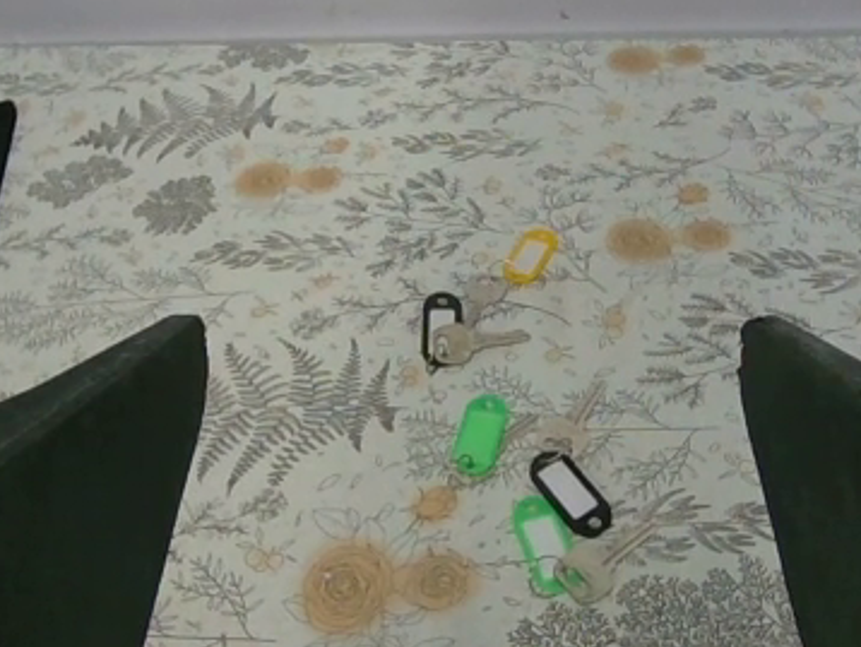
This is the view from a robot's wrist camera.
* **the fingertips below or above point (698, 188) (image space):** below
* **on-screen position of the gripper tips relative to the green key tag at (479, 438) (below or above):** above
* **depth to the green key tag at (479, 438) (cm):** 46.9
